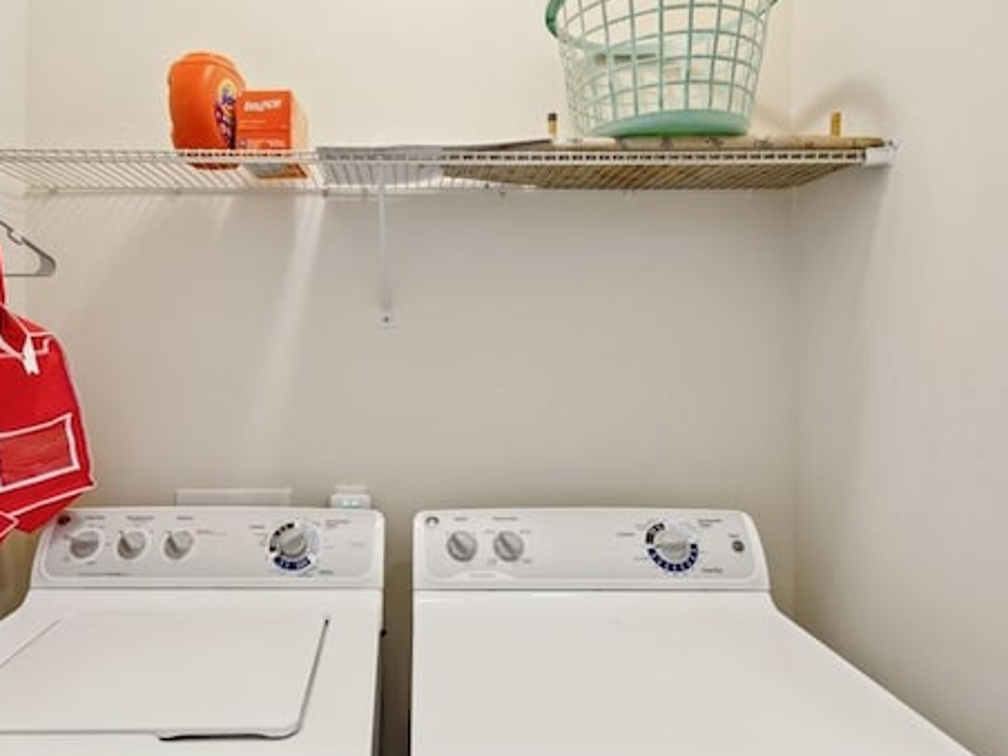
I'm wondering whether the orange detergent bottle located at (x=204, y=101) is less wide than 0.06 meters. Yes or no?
no

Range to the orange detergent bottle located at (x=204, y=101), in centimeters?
Maybe 155.1 centimeters.

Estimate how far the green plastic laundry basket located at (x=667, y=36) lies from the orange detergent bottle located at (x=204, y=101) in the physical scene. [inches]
Close to 33.9 inches.

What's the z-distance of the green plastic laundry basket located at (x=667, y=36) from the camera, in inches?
It's 57.3 inches away.

